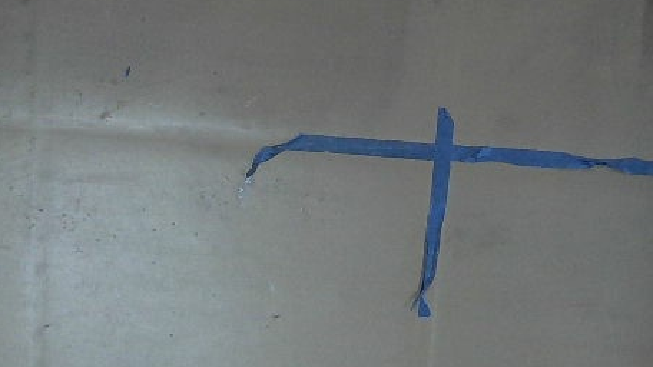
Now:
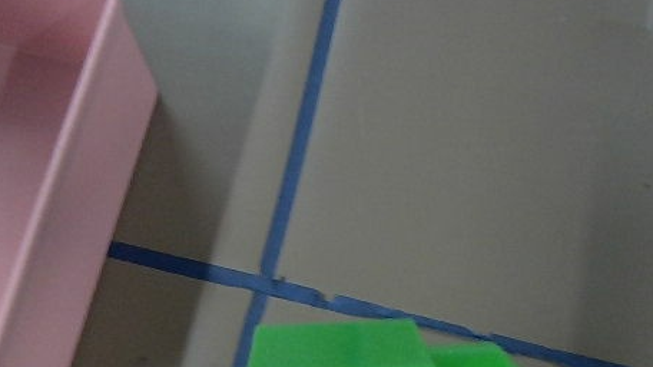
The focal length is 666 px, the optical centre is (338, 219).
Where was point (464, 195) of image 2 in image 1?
out of view
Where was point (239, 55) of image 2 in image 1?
out of view
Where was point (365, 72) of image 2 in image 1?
out of view
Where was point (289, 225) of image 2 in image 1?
out of view
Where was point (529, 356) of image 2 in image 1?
out of view
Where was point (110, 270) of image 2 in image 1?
out of view
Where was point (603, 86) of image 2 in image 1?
out of view
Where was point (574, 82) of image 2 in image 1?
out of view
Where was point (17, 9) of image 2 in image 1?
out of view
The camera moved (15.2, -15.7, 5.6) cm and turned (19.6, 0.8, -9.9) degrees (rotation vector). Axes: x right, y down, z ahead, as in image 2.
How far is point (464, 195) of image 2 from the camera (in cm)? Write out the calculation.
In image 1: out of view, so can't triangulate
Estimated depth ≈ 39.3 cm
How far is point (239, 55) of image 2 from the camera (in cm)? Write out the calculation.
In image 1: out of view, so can't triangulate
Estimated depth ≈ 41.6 cm
